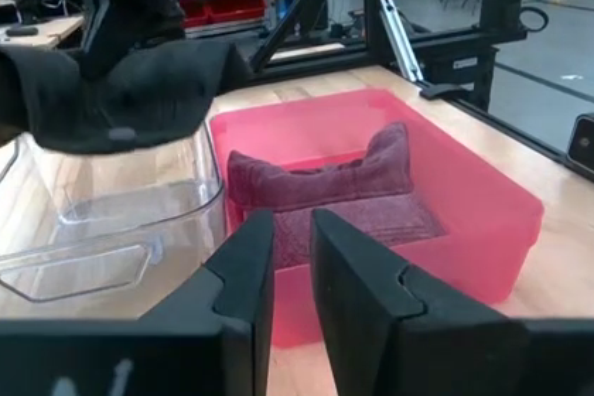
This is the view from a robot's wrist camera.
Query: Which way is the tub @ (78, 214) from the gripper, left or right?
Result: left
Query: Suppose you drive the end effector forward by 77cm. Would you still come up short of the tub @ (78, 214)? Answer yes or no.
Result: No
